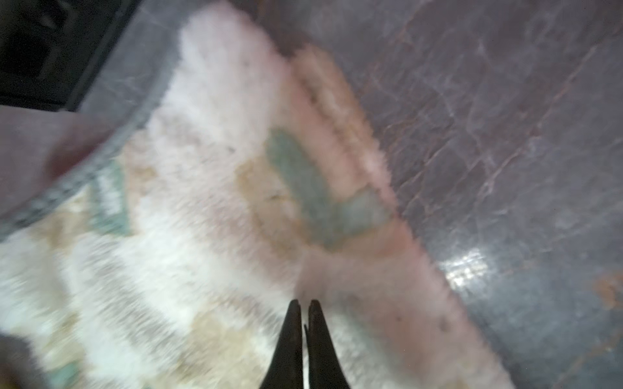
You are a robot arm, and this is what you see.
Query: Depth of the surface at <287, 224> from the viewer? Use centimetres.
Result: approx. 9.3 cm
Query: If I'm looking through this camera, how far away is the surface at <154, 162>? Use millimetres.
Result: approx. 95 mm
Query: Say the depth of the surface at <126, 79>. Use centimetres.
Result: approx. 12.2 cm
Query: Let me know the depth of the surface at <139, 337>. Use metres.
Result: approx. 0.106 m
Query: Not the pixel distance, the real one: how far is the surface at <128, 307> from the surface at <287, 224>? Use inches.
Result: approx. 3.5 in
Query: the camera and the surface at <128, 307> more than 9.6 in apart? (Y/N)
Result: N
